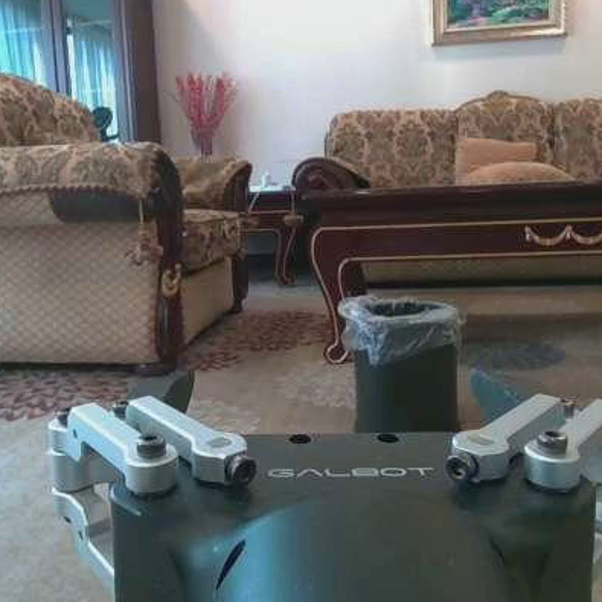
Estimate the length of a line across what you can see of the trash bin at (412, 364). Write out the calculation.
True size: about 20.8 cm
Edge pixels: (355, 364), (456, 364)
Size in the image = 456 - 355 = 101 px
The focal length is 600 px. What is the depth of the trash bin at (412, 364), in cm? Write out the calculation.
Distance from the camera = focal length * true size / size in the image = 600 * 20.8 / 101 = 123.6 cm
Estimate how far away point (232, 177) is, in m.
2.467
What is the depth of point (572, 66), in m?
3.629
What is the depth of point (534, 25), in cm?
364.0
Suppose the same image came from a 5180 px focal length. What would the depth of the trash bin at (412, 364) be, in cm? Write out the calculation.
Distance from the camera = focal length * true size / size in the image = 5180 * 20.8 / 101 = 1066.8 cm
